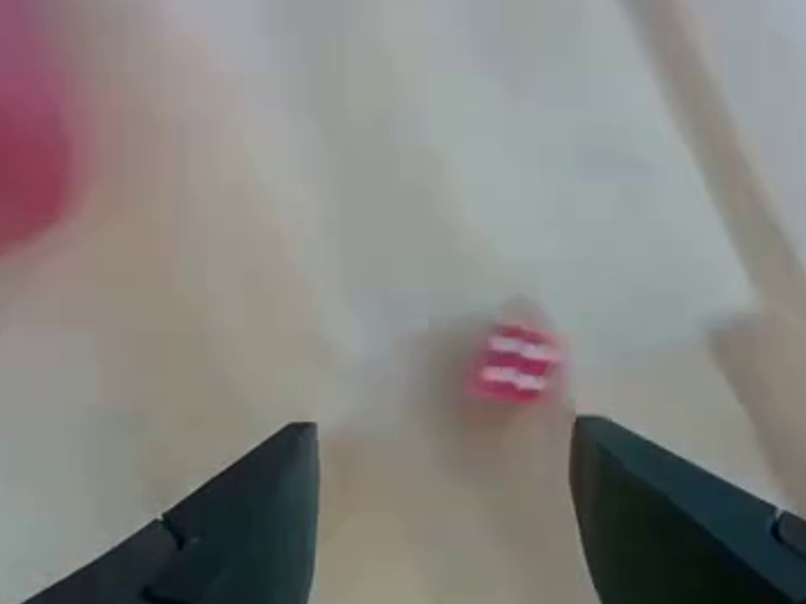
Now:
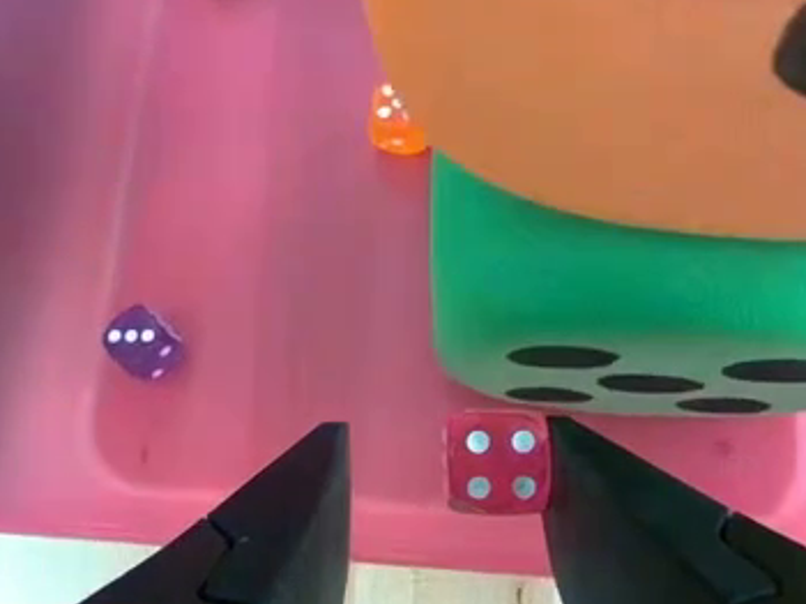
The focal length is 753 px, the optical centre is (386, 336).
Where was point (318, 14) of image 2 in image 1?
out of view
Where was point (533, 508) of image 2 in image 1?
on the gripper
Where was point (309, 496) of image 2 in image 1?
on the gripper
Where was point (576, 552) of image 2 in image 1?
on the gripper
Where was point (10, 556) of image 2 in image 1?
out of view
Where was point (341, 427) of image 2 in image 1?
on the gripper
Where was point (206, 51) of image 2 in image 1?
out of view
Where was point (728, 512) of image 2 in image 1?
on the gripper
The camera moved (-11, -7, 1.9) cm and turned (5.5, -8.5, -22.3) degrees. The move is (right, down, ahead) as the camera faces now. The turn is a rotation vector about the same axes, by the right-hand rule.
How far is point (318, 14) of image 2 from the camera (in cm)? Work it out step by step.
Match in image 1: out of view, so can't triangulate
Depth ≈ 20.5 cm
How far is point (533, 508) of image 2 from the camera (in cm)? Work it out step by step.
Match in image 1: it moves with the camera, so can't triangulate
Depth ≈ 10.3 cm
